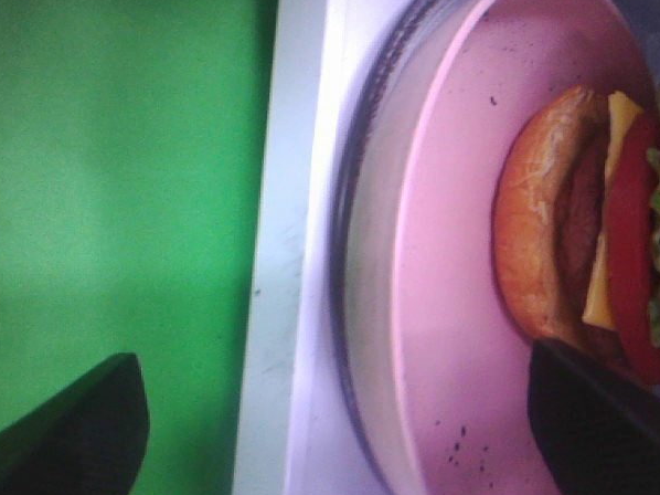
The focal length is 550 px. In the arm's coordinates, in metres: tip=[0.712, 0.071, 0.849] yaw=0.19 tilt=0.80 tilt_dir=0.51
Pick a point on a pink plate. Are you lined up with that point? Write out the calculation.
Pink plate: pixel (453, 272)
Where the gripper would land if lowered vertically: (152, 314)
Offset right in the picture ≈ 0.083 m
Offset up in the picture ≈ 0.010 m
Picture right, in the arm's axes = (cos(yaw), sin(yaw)) = (cos(0.19), sin(0.19)) = (0.982, 0.189)
Picture up, in the arm's axes = (-sin(yaw), cos(yaw)) = (-0.189, 0.982)
Move = offset right × picture right + offset up × picture up = 0.083 × (0.982, 0.189) + 0.010 × (-0.189, 0.982) = (0.080, 0.026) m
Goal = tip + move = (0.712, 0.071) + (0.080, 0.026) = (0.792, 0.097) m
Distance to move = √(0.080² + 0.026²) = 0.084 m
Lined up (within 0.02 m)? 0.084 ≥ 0.02, so no
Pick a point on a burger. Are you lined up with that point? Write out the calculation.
Burger: pixel (584, 249)
Where the gripper would land if lowered vertically: (152, 314)
Offset right in the picture ≈ 0.107 m
Offset up in the picture ≈ 0.020 m
Picture right, in the arm's axes = (cos(yaw), sin(yaw)) = (cos(0.19), sin(0.19)) = (0.982, 0.189)
Picture up, in the arm's axes = (-sin(yaw), cos(yaw)) = (-0.189, 0.982)
Move = offset right × picture right + offset up × picture up = 0.107 × (0.982, 0.189) + 0.020 × (-0.189, 0.982) = (0.101, 0.040) m
Goal = tip + move = (0.712, 0.071) + (0.101, 0.040) = (0.813, 0.111) m
Distance to move = √(0.101² + 0.040²) = 0.109 m
Lined up (within 0.02 m)? 0.109 ≥ 0.02, so no
